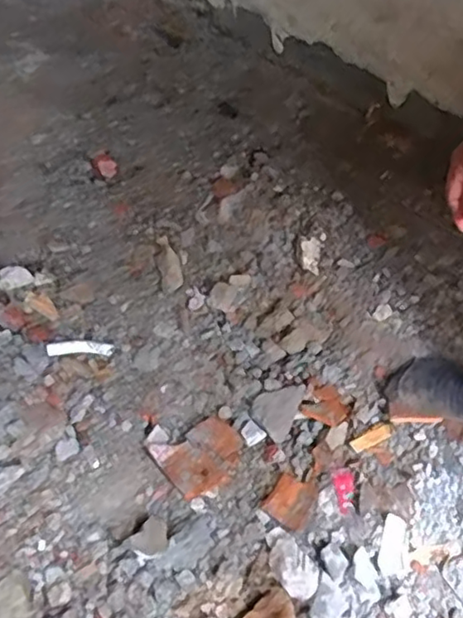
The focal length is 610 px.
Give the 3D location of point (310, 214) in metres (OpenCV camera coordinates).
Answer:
(0.151, -0.181, 1.153)

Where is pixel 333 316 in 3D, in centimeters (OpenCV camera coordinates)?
(17.2, 1.1, 102.6)

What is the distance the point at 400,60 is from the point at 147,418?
0.809 metres

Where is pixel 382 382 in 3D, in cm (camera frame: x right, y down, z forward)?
(23.5, 11.4, 95.1)

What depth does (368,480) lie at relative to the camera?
85.7 centimetres

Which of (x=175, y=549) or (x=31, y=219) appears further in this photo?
(x=31, y=219)

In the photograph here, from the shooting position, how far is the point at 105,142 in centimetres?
133.1

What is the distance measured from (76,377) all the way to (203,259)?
29.7cm

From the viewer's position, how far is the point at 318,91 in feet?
4.537

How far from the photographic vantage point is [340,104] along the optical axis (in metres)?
1.373

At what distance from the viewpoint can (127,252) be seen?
3.685 feet

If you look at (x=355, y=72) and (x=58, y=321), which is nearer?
(x=58, y=321)

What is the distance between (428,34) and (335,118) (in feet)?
1.062

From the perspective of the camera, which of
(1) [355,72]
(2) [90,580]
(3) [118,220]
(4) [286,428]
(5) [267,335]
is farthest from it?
(1) [355,72]

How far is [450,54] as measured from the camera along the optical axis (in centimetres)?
106.1

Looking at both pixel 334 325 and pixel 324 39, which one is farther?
pixel 324 39

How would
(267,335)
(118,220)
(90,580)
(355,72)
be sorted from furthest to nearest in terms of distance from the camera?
(355,72), (118,220), (267,335), (90,580)

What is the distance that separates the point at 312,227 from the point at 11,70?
952 mm

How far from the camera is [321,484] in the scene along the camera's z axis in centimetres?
85.3

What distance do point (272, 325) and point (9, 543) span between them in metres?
0.477

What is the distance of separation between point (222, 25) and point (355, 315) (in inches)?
35.39

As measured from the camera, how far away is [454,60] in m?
1.064

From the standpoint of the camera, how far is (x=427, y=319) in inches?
39.66
